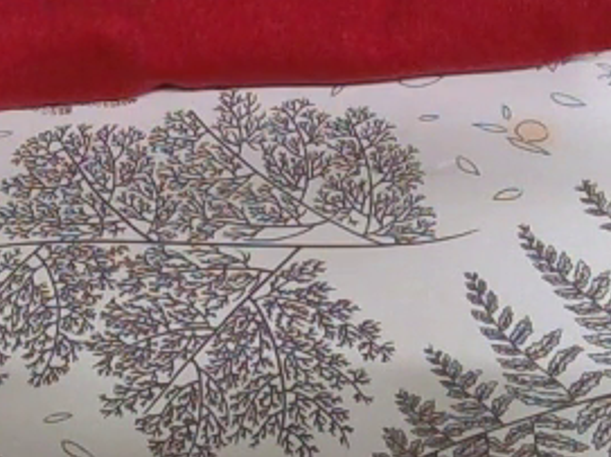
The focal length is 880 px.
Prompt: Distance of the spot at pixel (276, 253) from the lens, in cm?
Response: The spot at pixel (276, 253) has a depth from the camera of 20.3 centimetres.

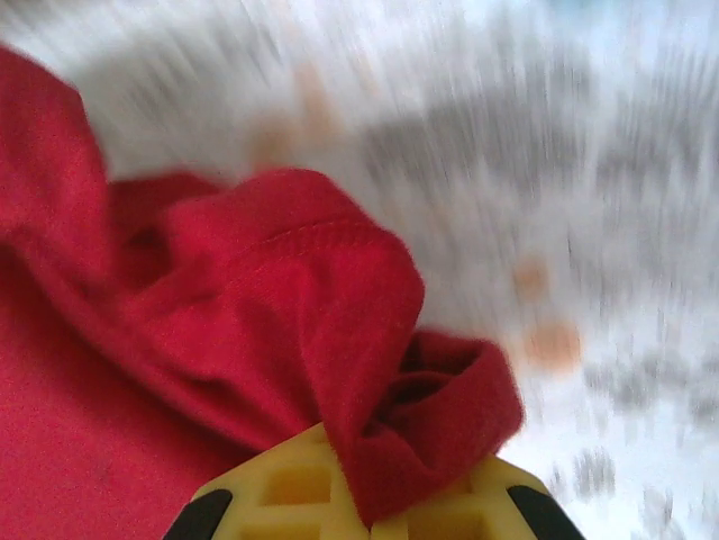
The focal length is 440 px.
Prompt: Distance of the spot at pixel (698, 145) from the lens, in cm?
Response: The spot at pixel (698, 145) has a depth from the camera of 23.6 centimetres.

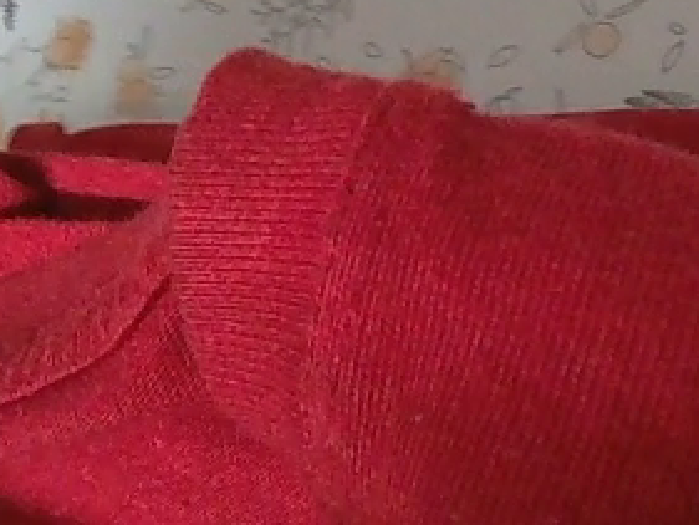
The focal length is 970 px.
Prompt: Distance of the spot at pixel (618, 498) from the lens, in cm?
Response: The spot at pixel (618, 498) has a depth from the camera of 6.1 centimetres.

